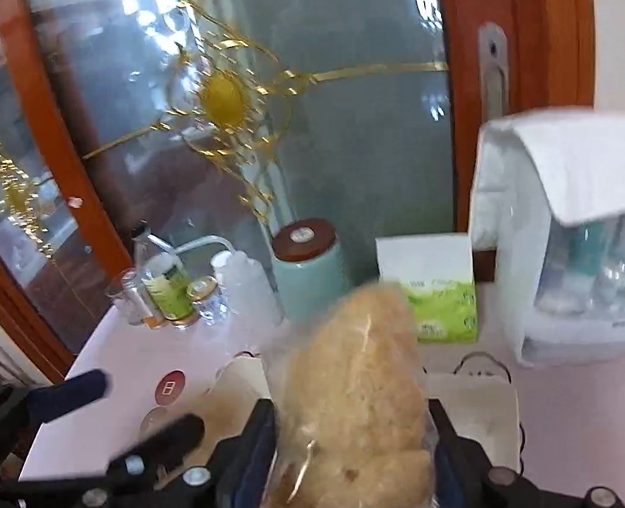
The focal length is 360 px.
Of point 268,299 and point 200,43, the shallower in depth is point 200,43.
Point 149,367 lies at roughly 53.7 centimetres from the camera.
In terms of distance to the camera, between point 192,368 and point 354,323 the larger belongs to point 192,368.
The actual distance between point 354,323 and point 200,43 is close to 45.9 centimetres.
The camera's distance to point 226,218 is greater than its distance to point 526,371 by 20.5 centimetres.
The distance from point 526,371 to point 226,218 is 49.7 centimetres.
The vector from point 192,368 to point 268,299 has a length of 16.3 centimetres.
